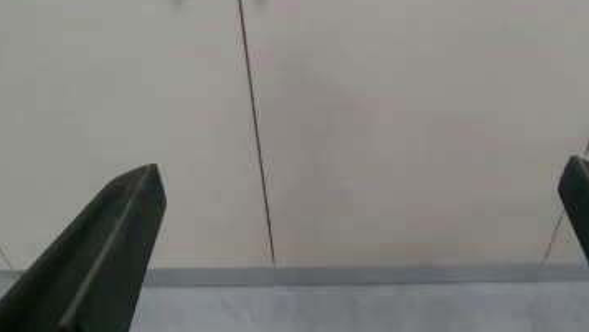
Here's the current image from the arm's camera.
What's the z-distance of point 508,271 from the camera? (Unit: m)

0.811

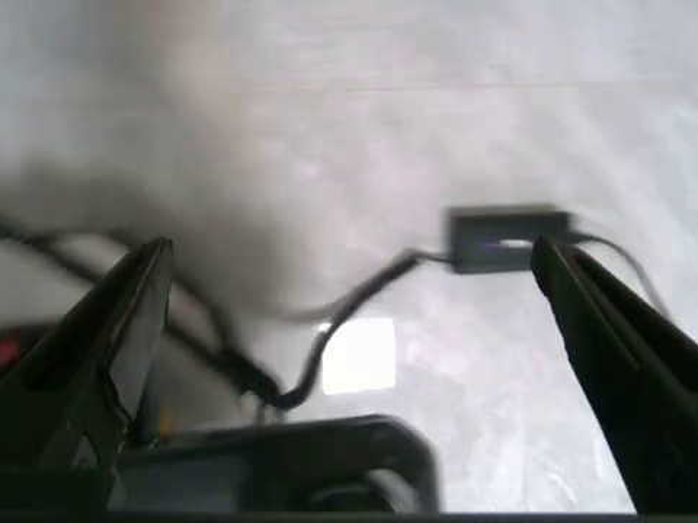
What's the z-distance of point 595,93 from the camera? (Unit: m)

0.793

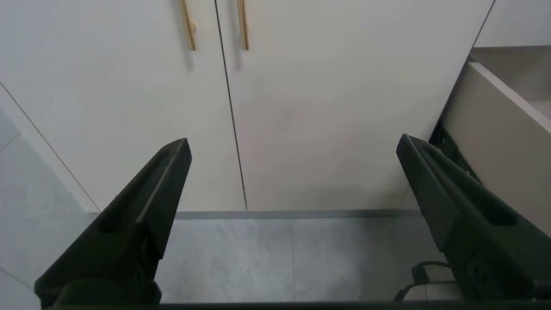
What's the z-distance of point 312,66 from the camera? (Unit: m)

0.446

